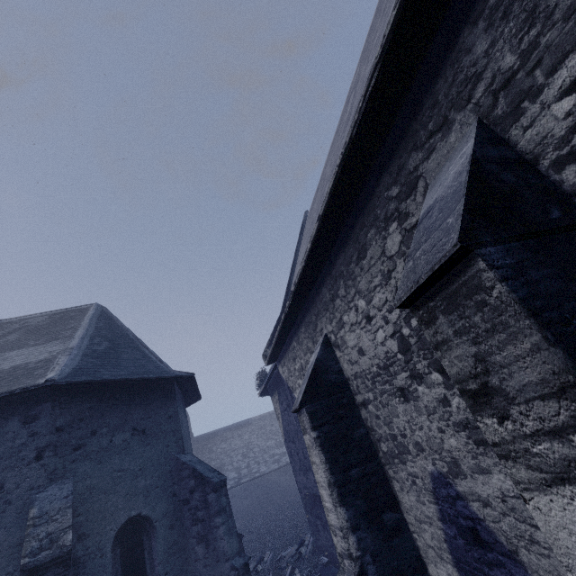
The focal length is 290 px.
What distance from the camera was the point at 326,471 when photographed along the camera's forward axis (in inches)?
183

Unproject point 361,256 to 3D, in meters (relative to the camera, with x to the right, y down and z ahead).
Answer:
(1.09, -0.46, 4.29)

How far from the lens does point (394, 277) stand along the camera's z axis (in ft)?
12.1

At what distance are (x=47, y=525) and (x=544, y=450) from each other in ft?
25.9

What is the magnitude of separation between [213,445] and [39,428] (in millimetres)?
31644

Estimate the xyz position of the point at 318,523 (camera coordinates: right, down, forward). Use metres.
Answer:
(1.20, 9.37, 11.47)

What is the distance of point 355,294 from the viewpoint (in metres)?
4.61

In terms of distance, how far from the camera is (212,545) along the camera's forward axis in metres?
7.23

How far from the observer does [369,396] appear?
4.81 m

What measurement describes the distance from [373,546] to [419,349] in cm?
317

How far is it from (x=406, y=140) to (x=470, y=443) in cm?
332

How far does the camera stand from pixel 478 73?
2.32 meters

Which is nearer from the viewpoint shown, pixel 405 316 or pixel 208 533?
pixel 405 316

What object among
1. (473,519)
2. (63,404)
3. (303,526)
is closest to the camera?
(473,519)

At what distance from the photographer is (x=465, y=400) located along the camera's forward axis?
1716mm

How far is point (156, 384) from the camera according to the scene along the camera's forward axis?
9.11 metres

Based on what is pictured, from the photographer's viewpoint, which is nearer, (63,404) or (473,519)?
(473,519)

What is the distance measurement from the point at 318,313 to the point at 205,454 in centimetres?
3399

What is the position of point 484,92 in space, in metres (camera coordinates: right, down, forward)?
(1.57, -1.57, 2.30)

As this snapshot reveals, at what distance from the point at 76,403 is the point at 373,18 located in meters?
12.6

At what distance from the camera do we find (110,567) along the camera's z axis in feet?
20.2

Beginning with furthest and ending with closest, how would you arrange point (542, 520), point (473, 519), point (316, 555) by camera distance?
point (316, 555), point (473, 519), point (542, 520)

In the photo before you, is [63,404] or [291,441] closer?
[63,404]
